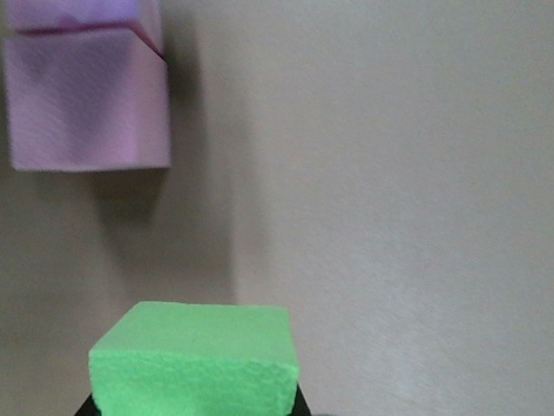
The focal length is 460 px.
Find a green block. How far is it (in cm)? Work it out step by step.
Location: (194, 382)
Opposite edges: (95, 402), (292, 402)
Span in pixels = 292 − 95 = 197 px
Actual span ≈ 5.5 cm
Depth = focal length × actual span ÷ span in pixels = 460 × 5.5 ÷ 197 = 12.8 cm
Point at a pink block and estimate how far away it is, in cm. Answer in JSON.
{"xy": [87, 91], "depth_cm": 20.3}
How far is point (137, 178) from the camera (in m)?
0.26
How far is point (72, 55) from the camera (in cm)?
20.2
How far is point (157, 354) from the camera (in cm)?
12.3
